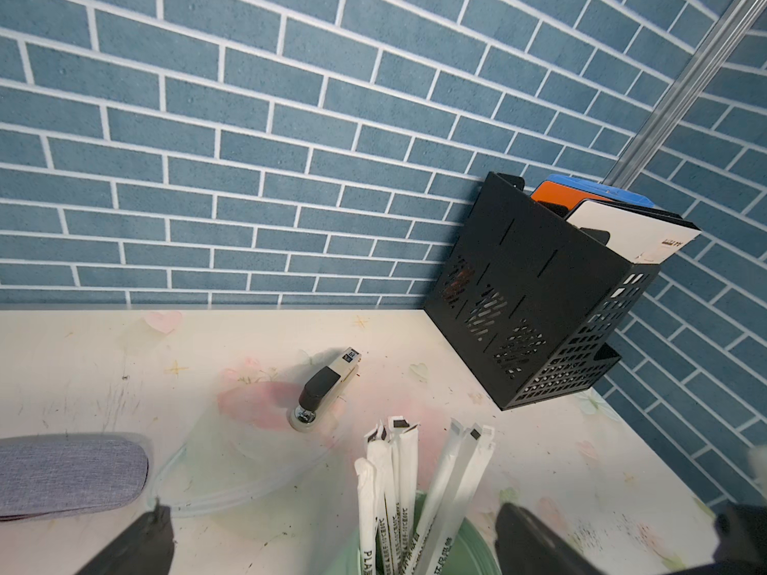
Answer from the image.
- After rotating the image 360 degrees, does the stapler seen at (329, 382) appear to the left of the cup seen at (465, 570)? Format: JSON
- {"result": "yes"}
- Seen from the camera, which direction should I sweep my arm to get from the stapler seen at (329, 382) over to the cup seen at (465, 570): left or right? Format: JSON
- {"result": "right"}
- If the picture were flipped upside down, would the stapler seen at (329, 382) be below the cup seen at (465, 570)? Format: JSON
- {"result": "yes"}
- A robot must accept the correct claim about distance to the camera. Which does it accept: the cup seen at (465, 570) is nearer or the stapler seen at (329, 382) is nearer? Format: JSON
- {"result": "the cup is nearer"}
